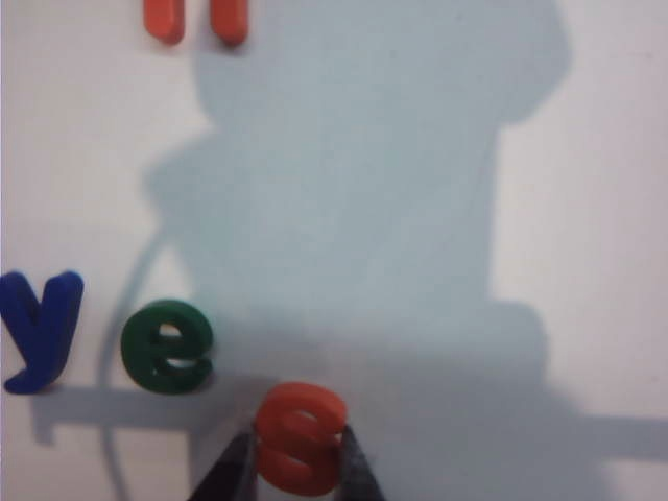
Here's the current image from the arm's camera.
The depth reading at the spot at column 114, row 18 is 11.0 cm.
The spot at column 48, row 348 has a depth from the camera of 12.3 cm.
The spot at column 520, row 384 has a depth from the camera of 12.0 cm.
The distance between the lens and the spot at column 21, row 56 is 11.4 cm.
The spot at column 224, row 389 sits 12.6 cm from the camera.
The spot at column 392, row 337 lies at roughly 12.0 cm from the camera.
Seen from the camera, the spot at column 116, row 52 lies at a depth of 11.2 cm.
